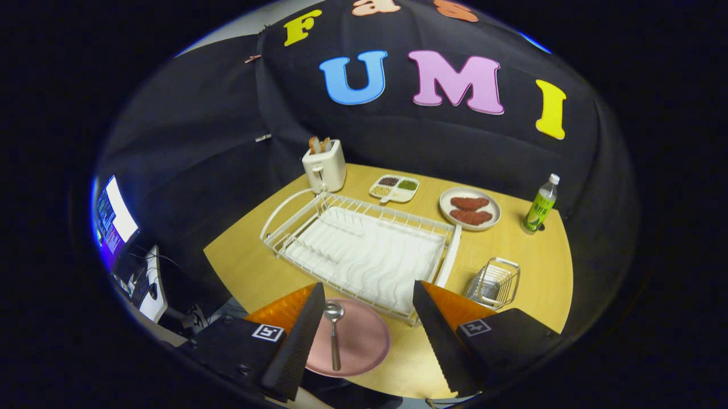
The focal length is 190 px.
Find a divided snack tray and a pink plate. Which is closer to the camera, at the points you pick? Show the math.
Divided snack tray: at (394, 188), depth ≈ 62.3 cm
Pink plate: at (358, 341), depth ≈ 24.1 cm
Compare the depths: 24.1 < 62.3
Answer: pink plate
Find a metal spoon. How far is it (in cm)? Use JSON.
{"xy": [334, 332], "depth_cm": 25.5}
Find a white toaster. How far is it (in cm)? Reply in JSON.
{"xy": [324, 165], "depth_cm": 55.9}
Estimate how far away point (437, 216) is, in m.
0.51
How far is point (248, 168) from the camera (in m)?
0.85
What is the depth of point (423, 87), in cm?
51.9
